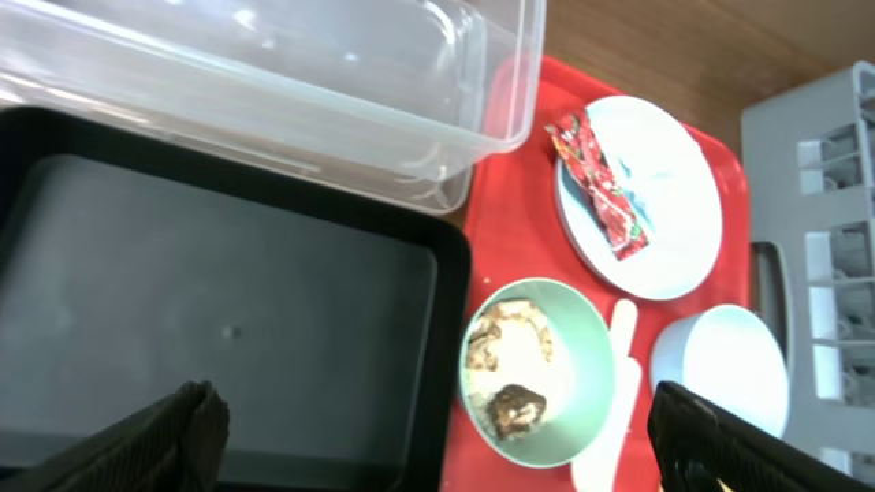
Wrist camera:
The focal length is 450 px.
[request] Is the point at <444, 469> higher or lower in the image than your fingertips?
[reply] lower
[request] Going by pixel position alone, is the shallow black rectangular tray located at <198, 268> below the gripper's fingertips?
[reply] no
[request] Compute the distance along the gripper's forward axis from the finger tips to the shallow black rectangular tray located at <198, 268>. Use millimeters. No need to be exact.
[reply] 162
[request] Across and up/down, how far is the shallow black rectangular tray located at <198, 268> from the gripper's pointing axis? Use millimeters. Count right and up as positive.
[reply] (-144, -56)
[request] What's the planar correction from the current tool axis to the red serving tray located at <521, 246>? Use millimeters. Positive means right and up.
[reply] (+66, -82)
